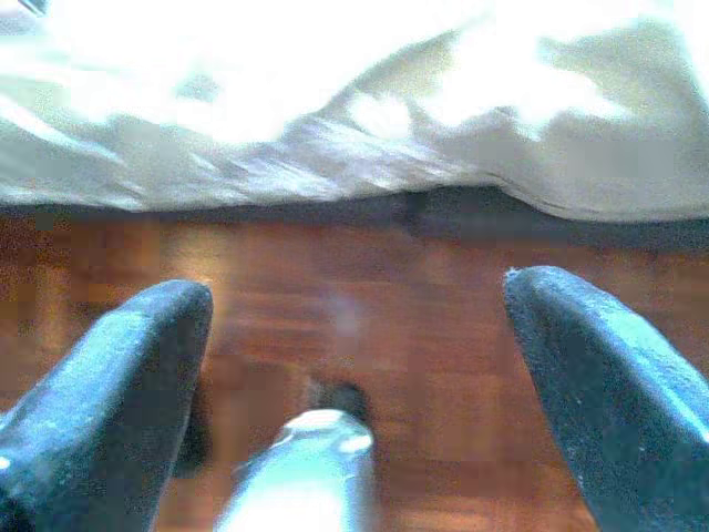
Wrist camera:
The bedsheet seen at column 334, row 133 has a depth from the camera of 28.1 centimeters.
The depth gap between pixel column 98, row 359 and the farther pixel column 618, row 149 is 21.1 centimeters.
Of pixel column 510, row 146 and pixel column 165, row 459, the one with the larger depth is pixel column 510, row 146.
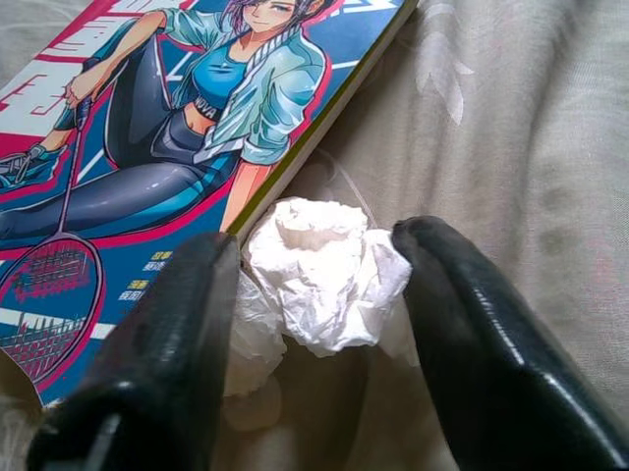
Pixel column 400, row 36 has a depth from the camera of 16.4 centimeters.
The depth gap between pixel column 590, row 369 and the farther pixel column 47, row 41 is 8.9 centimeters.
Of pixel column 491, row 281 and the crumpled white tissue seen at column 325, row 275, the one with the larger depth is the crumpled white tissue seen at column 325, row 275.
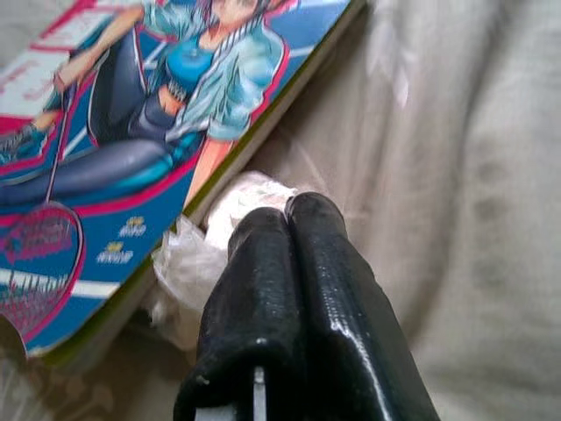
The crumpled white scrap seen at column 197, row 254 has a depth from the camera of 10.9 centimeters.
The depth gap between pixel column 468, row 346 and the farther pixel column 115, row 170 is 3.0 centimeters.
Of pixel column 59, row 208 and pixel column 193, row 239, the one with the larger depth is pixel column 59, row 208.
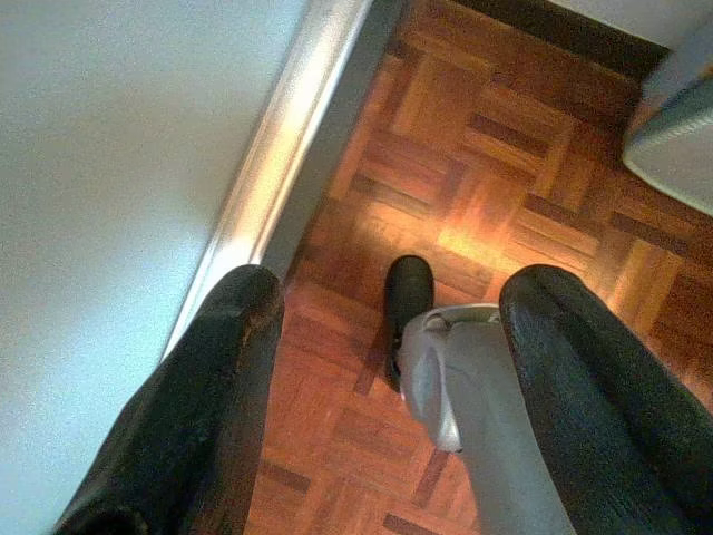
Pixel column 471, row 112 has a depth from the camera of 66.9 centimeters.
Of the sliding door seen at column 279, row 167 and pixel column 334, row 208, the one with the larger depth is pixel column 334, row 208.
